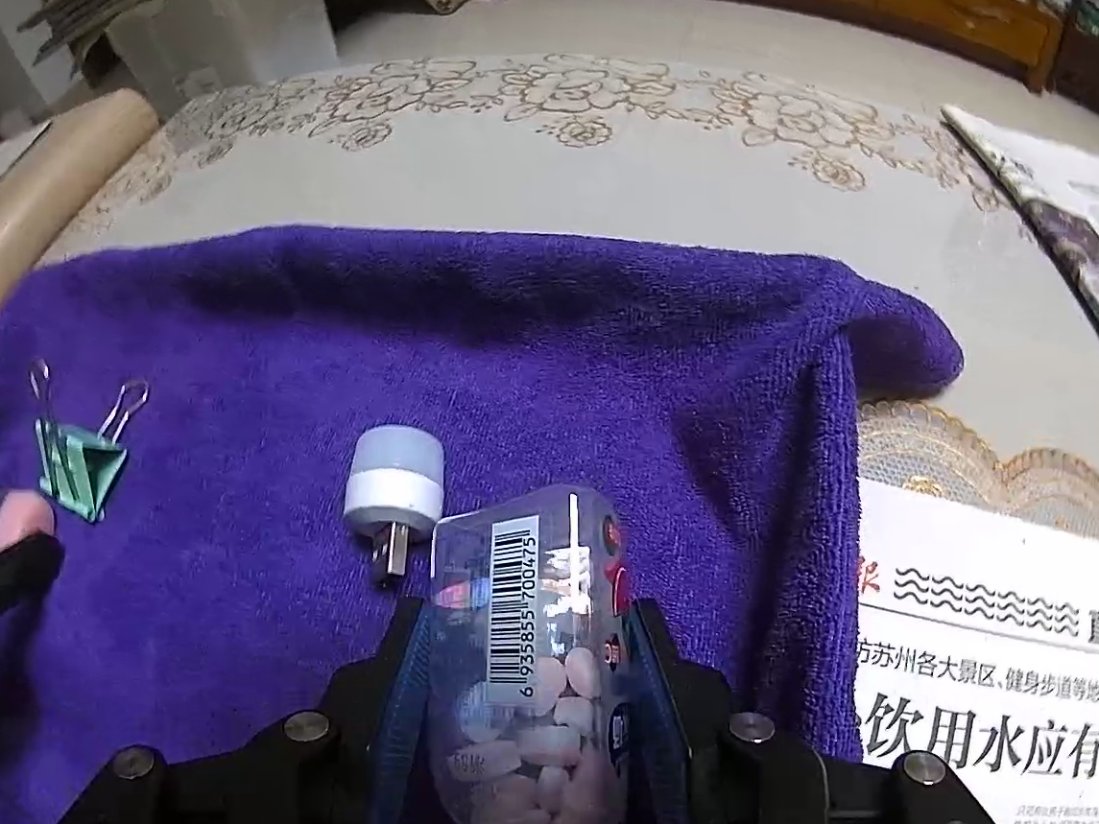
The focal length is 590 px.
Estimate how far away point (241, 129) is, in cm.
29.8
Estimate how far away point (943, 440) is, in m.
0.141
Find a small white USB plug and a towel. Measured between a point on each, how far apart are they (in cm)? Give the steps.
Small white USB plug: pixel (390, 488), depth ≈ 12.6 cm
Towel: pixel (776, 499), depth ≈ 12.1 cm
Gap in the image plane ≈ 8.4 cm
Depth gap = 12.6 - 12.1 = 0.5 cm
Straight-line distance = √(gap in the image plane² + depth gap²) = √(8.4² + 0.5²) = 8.4 cm
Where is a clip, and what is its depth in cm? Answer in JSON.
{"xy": [81, 464], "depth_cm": 15.3}
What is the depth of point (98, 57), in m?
2.216
